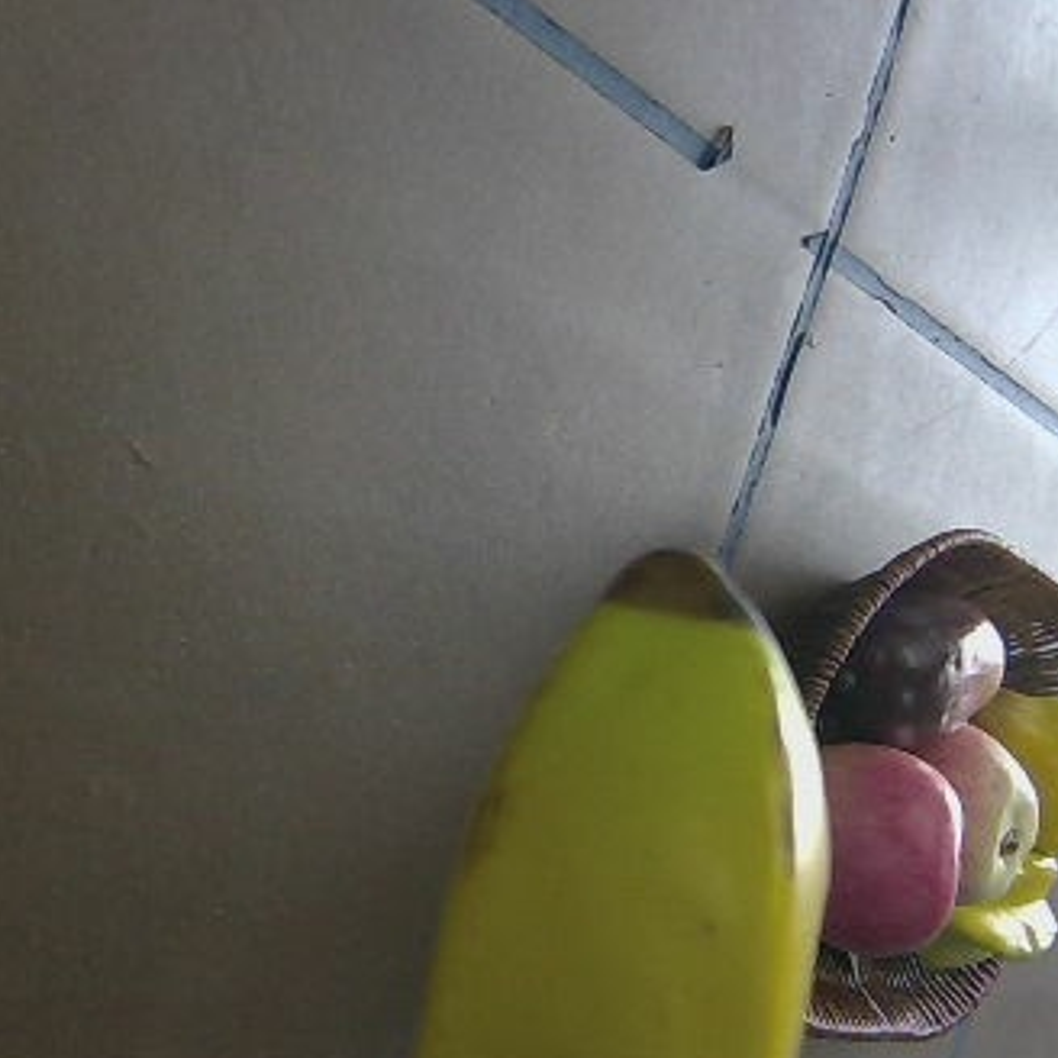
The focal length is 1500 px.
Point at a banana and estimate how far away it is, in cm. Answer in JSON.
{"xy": [627, 943], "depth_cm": 21.7}
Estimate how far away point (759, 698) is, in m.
0.23
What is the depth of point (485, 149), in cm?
46.0
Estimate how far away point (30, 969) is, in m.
0.40
